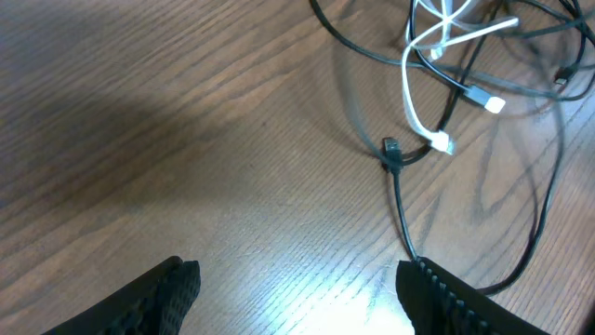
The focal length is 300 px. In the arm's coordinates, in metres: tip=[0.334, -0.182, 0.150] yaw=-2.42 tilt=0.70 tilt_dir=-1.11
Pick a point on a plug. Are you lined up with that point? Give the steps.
Plug: pixel (493, 102)
Where the gripper would land if lowered straight down: (257, 249)
Offset right in the picture ≈ 0.245 m
Offset up in the picture ≈ 0.150 m
Picture right, in the arm's axes = (cos(yaw), sin(yaw)) = (cos(-2.42), sin(-2.42)) = (-0.751, -0.661)
Picture up, in the arm's axes = (-sin(yaw), cos(yaw)) = (0.661, -0.751)
Move = offset right · picture right + offset up · picture up = 0.245 · (-0.751, -0.661) + 0.150 · (0.661, -0.751) = (-0.085, -0.275) m
Target = tip + move = (0.334, -0.182) + (-0.085, -0.275) = (0.249, -0.457) m
Distance to move = √((-0.085)² + (-0.275)²) = 0.288 m
Lined up (within 0.02 m)? 0.288 ≥ 0.02, so no
